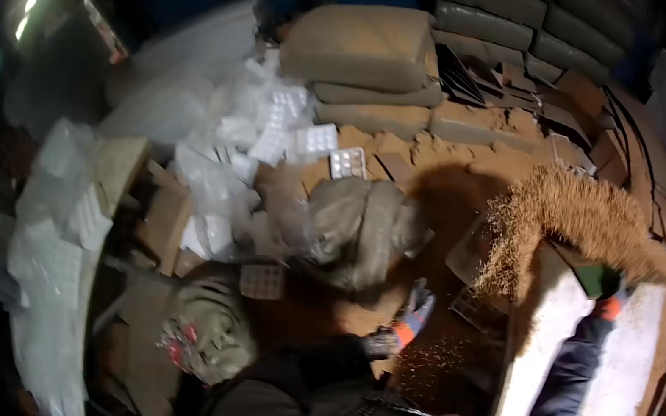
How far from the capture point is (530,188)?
0.514m

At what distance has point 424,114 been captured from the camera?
135.2 centimetres

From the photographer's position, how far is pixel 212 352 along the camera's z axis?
865 mm

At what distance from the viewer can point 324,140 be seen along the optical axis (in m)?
1.529

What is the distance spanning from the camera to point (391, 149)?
1436mm

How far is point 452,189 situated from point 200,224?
1.497 metres

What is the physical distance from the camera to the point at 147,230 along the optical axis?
5.506 ft

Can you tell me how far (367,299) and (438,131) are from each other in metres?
0.997

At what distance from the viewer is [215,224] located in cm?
122.9

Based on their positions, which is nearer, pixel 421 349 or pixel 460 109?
pixel 421 349

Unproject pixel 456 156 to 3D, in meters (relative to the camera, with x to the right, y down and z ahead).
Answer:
(0.728, -0.310, 1.389)

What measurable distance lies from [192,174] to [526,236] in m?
1.506

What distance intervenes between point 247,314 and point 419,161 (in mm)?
1197

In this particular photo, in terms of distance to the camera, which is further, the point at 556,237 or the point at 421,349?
the point at 421,349

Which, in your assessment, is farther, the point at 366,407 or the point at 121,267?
the point at 121,267

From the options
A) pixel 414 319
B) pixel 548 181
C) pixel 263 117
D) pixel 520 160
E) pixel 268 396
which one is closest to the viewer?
pixel 268 396

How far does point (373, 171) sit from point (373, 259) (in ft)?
1.656

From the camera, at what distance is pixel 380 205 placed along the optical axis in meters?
1.186

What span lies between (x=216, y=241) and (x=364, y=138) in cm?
100.1

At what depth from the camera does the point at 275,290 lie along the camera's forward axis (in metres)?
1.309

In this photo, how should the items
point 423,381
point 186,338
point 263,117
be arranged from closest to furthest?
point 423,381
point 186,338
point 263,117

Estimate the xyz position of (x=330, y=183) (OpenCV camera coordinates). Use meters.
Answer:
(-0.014, -0.122, 1.285)

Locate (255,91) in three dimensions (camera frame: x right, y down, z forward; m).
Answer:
(-0.540, -0.818, 1.627)
